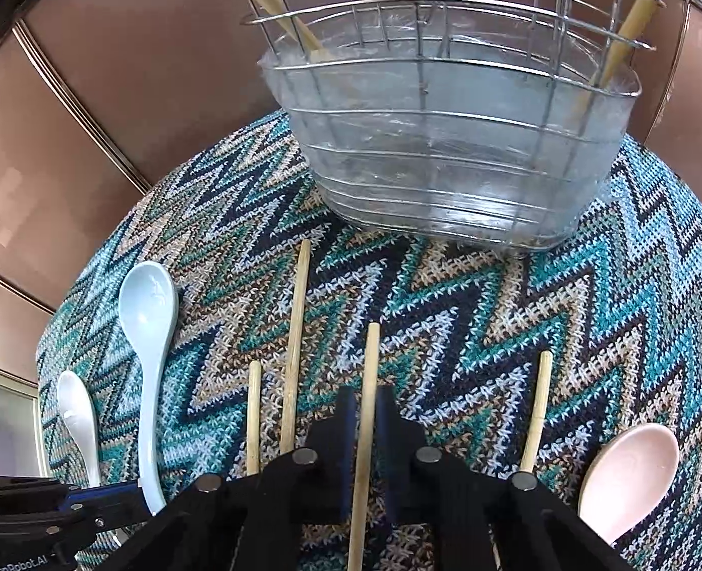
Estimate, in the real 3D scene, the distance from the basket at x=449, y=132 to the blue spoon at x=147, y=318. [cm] 17.3
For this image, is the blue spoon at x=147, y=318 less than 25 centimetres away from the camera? Yes.
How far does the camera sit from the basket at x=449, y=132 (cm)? 8.9
